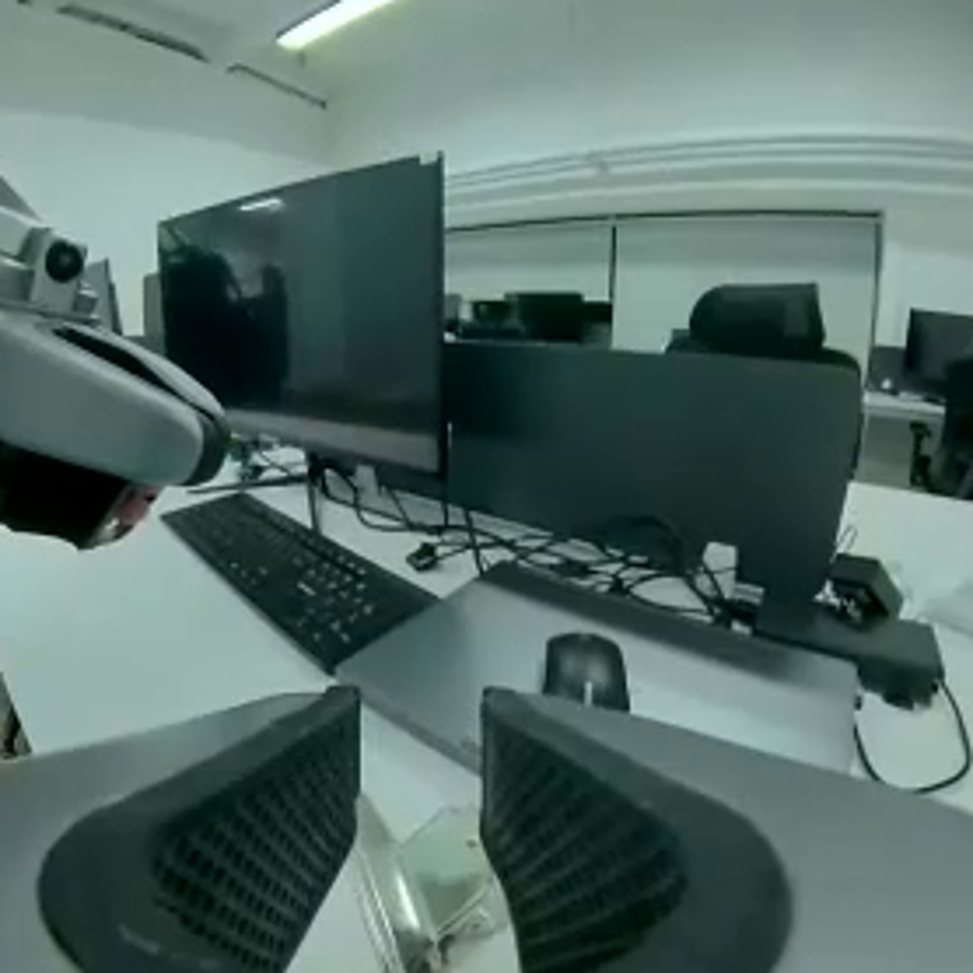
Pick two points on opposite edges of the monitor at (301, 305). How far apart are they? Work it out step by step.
Real size ≈ 35.7 cm
Opposite edges: (301, 183), (301, 446)
Apparent size = 446 - 183 = 263 px
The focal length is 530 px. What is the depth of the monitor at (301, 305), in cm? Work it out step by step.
Depth = focal length × real size / apparent size = 530 × 35.7 / 263 = 71.9 cm
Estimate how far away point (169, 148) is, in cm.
358.4
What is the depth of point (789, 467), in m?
0.470
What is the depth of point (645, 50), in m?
2.743
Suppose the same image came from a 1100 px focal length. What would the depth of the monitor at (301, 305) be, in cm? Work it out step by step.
Depth = focal length × real size / apparent size = 1100 × 35.7 / 263 = 149.3 cm
